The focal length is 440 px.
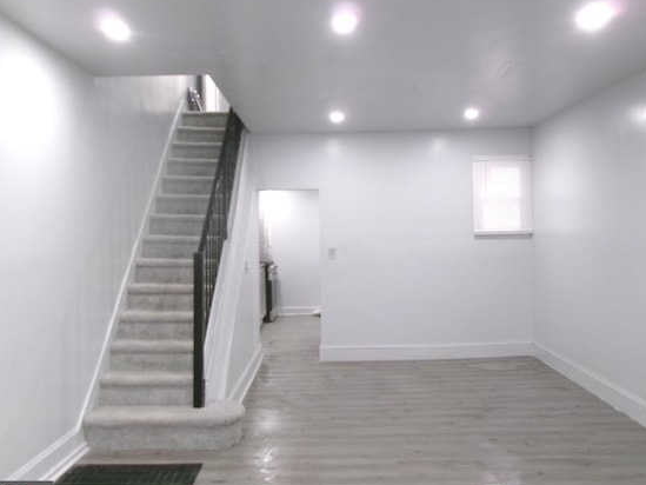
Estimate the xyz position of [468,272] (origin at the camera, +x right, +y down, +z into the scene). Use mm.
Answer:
(1706, 349, 5151)

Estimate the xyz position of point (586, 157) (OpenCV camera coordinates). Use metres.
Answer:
(2.41, -0.78, 3.97)

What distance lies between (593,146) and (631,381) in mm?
1989

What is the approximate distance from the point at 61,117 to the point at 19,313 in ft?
4.08

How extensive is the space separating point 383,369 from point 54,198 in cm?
353

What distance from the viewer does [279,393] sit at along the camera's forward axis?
4.18 metres

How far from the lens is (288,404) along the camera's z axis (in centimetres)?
392

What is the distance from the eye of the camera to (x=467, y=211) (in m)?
5.14

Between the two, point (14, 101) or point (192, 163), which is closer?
point (14, 101)

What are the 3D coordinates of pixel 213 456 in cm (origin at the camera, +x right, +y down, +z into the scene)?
(-73, 142, 303)

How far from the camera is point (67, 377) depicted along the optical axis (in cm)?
298

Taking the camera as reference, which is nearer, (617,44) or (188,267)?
(617,44)

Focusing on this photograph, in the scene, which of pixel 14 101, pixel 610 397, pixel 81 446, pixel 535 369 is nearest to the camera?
pixel 14 101

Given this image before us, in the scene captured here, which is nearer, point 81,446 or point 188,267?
point 81,446

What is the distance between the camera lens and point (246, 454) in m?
3.04

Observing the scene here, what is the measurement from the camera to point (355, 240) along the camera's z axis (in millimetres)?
5191

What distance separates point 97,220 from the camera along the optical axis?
336cm

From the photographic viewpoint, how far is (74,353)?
307 cm

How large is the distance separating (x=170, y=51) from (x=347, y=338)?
3582 mm

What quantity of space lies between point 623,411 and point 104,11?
4508 millimetres

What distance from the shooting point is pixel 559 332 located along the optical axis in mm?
4550

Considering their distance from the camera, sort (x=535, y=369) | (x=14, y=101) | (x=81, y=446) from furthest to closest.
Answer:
1. (x=535, y=369)
2. (x=81, y=446)
3. (x=14, y=101)

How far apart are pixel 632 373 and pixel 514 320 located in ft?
5.73
